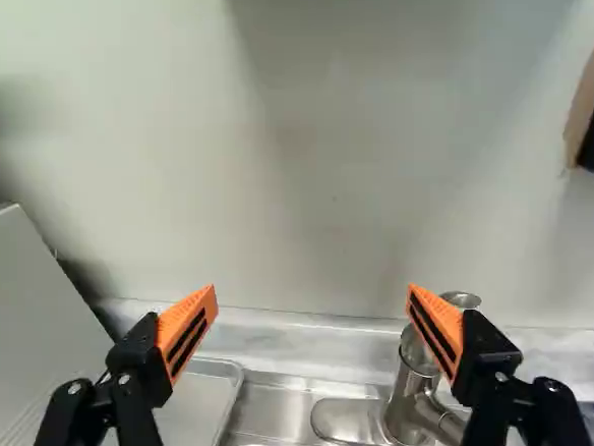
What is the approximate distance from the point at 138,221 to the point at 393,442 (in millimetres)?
474

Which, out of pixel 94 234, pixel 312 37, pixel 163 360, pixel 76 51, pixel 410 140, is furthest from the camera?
pixel 94 234

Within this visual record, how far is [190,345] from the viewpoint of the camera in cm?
14.8

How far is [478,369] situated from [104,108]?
42.5 centimetres

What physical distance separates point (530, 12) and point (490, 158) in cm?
12.2

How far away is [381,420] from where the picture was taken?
12.57 inches

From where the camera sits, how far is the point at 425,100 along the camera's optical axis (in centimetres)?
23.7

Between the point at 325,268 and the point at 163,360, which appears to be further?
the point at 325,268

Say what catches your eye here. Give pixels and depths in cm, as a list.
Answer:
- tray (194, 403): 37.7 cm

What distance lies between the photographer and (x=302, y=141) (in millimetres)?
278

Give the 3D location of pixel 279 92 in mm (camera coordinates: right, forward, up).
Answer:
(-18, 261, 136)

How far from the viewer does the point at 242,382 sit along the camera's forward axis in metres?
0.397

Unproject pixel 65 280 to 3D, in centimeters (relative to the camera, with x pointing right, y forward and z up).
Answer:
(-33.0, 35.4, -8.3)

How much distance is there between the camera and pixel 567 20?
188mm

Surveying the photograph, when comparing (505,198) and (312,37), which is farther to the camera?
(505,198)

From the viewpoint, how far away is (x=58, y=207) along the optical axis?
0.393 meters

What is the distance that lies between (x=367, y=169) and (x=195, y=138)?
8.15 inches

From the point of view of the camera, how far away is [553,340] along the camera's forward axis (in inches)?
12.29
